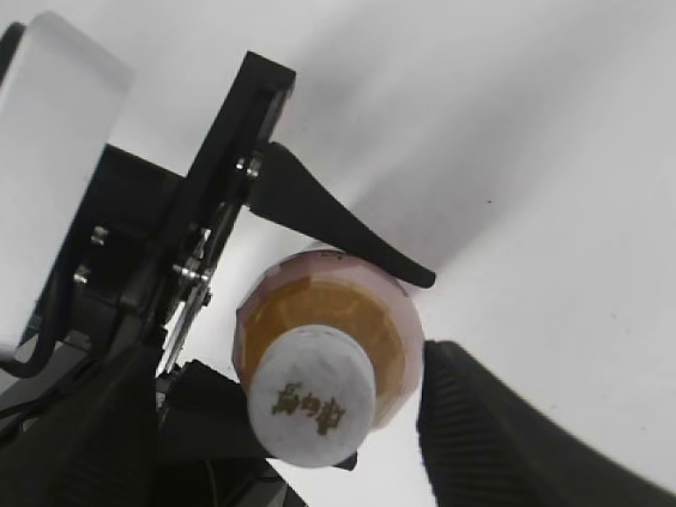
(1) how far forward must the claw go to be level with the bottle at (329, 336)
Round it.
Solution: ~2 cm.
